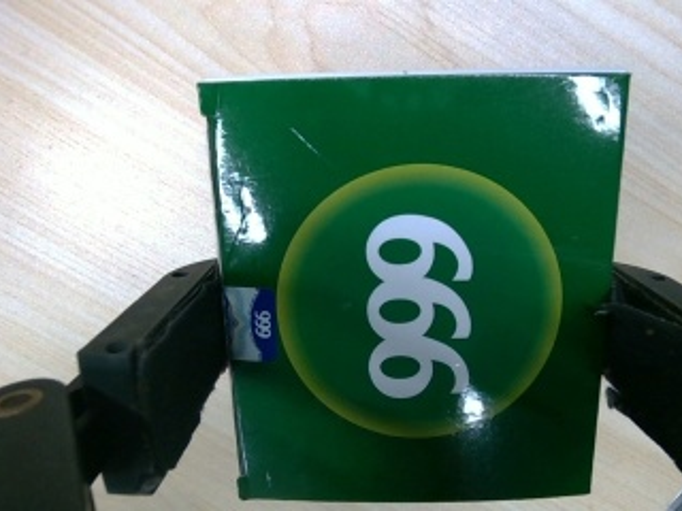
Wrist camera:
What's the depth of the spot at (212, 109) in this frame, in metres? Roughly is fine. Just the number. 0.07
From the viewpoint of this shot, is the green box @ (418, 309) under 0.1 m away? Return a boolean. true
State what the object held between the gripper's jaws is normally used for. Packaging and holding a product
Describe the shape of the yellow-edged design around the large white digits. The design is a circle.
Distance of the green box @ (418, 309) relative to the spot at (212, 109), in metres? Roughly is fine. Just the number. 0.05
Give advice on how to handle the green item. Grip its sides gently to avoid crushing it
